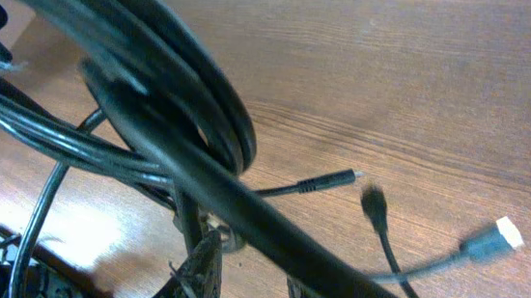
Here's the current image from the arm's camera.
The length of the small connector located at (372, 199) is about 5.8cm.
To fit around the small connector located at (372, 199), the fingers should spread 2.8cm.
